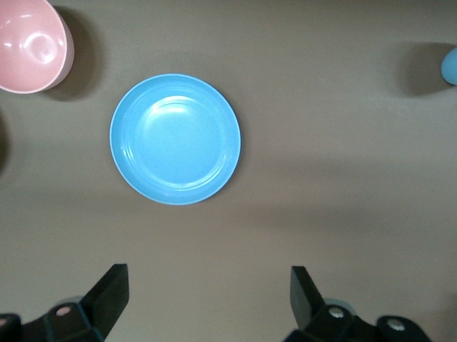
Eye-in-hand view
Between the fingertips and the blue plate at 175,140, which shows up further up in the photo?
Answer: the blue plate at 175,140
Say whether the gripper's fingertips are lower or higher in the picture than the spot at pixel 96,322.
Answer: higher
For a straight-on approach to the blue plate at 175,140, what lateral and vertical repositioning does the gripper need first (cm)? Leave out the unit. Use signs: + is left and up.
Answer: +7.3, +7.7
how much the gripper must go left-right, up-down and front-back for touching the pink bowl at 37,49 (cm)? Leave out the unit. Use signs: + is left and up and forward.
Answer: +27.0, +21.1, +26.7
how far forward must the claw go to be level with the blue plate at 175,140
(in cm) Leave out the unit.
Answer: 28.2
